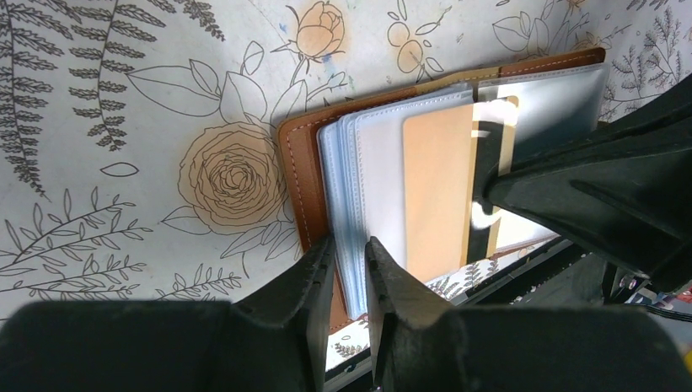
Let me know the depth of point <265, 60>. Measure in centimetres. 11.7
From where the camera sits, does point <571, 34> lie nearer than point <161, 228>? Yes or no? no
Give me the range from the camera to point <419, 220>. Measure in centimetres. 15.7
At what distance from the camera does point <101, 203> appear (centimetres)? 11.0
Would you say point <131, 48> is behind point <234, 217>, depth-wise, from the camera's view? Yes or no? no
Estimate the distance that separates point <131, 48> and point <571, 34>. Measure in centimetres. 19.6
